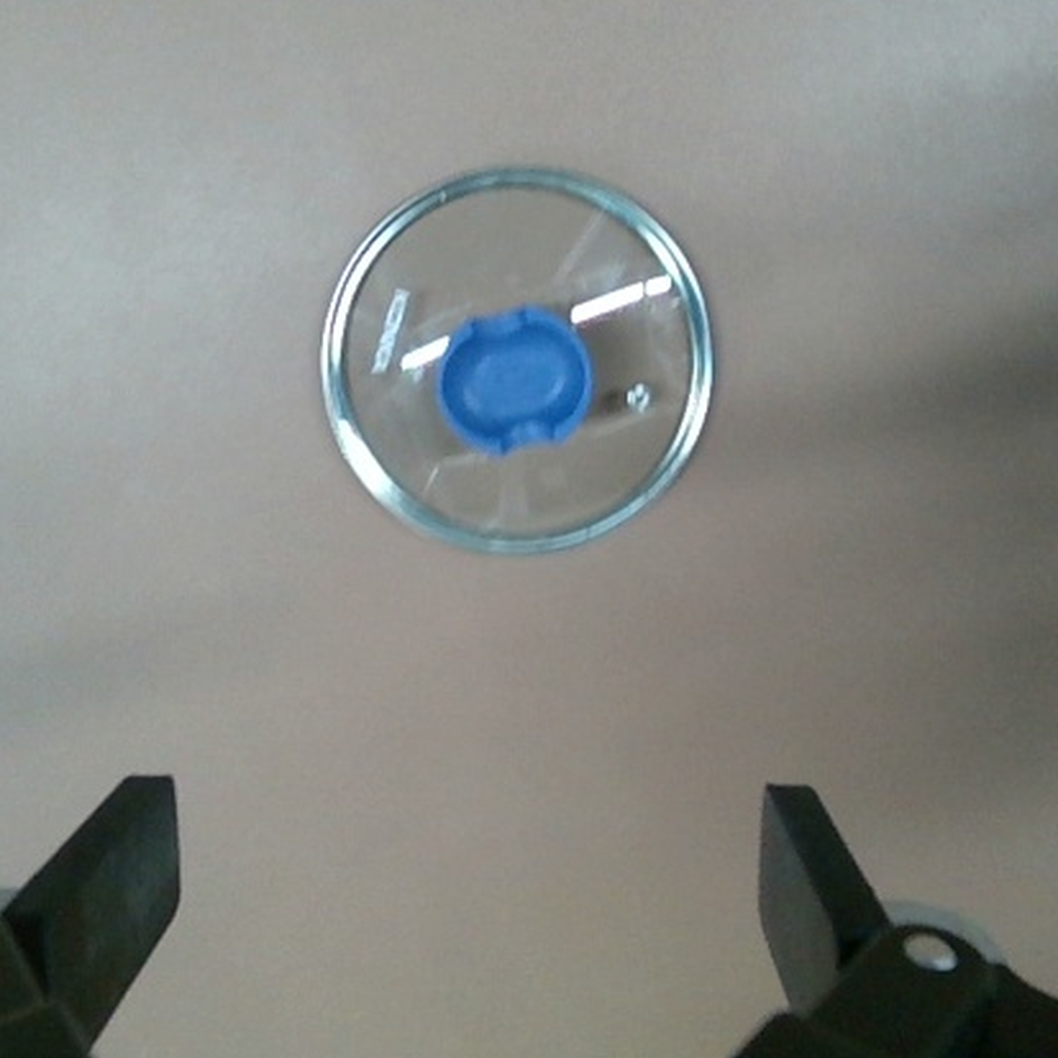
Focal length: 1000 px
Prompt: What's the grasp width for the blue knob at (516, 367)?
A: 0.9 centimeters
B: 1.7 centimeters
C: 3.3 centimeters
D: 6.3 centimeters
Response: D

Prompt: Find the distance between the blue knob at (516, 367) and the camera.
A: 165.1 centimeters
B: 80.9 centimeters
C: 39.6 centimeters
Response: C

